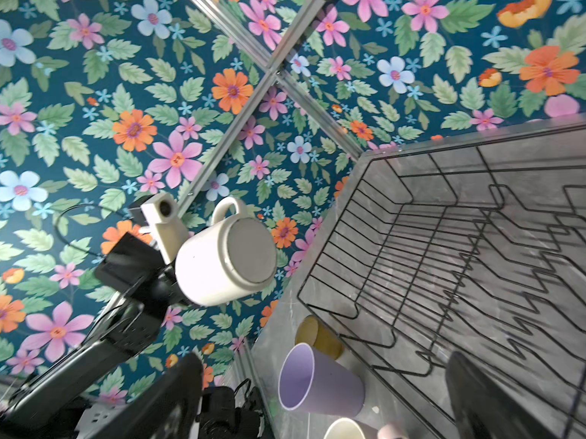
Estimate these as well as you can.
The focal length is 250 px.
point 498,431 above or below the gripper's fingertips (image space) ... below
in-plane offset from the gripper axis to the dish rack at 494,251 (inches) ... 10.6 right, 4.9 down
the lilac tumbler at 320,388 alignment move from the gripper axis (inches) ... 0.2 right, 11.2 down
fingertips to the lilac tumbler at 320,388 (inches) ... 13.0
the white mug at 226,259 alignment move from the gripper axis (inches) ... 3.5 left, 2.1 down
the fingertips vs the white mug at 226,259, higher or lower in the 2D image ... lower
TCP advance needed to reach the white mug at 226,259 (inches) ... 5.6
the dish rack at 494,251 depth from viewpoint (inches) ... 15.3
